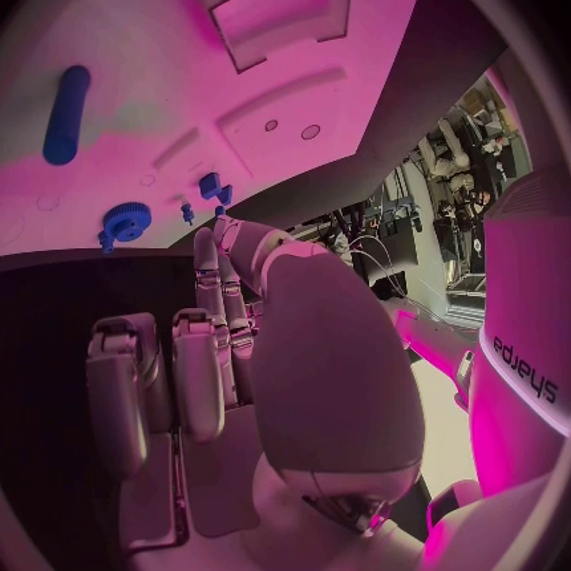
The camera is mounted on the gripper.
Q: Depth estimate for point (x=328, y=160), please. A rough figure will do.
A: 25 centimeters
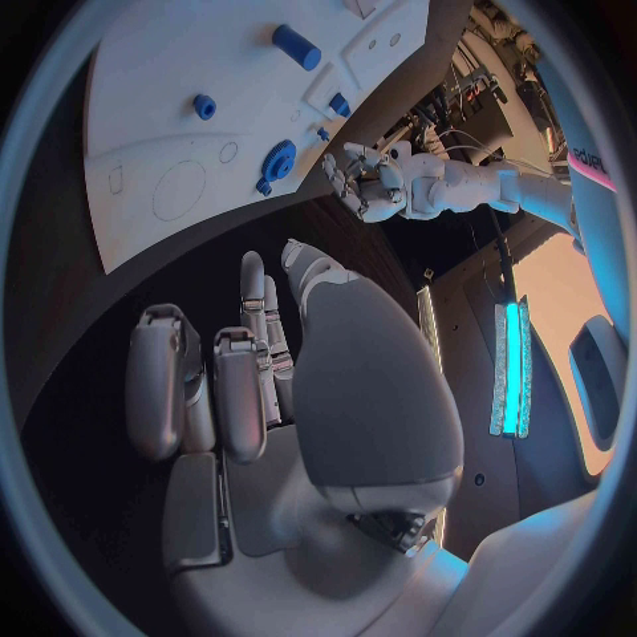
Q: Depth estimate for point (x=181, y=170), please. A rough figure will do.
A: 12 centimeters
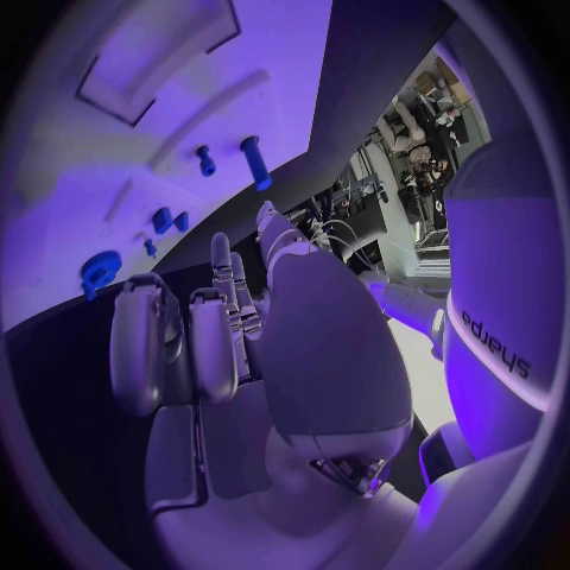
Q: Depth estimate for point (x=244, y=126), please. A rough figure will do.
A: 11 centimeters
